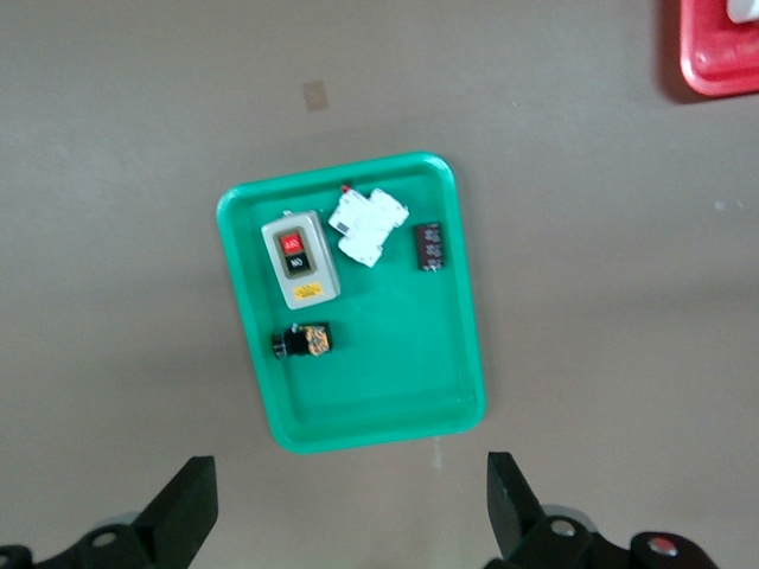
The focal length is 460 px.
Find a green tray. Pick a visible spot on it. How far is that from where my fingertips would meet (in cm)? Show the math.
Where the fingertips would meet: at (354, 463), depth ≈ 16.4 cm
Green tray: at (399, 378), depth ≈ 57.1 cm
Forward = object depth − fingertip depth = 57.1 − 16.4 = 40.7 cm
Right of the fingertips ≈ 3.0 cm
Down from the fingertips ≈ 4.8 cm
Total distance = √(forward² + right² + down²) = √(40.7² + 3.0² + 4.8²) = 41.1 cm
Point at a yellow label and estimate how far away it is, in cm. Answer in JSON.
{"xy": [312, 289], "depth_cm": 49.5}
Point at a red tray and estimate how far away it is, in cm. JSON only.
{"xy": [718, 48], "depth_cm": 46.7}
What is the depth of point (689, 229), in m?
0.517
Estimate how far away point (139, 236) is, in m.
0.540
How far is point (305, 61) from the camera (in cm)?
48.8
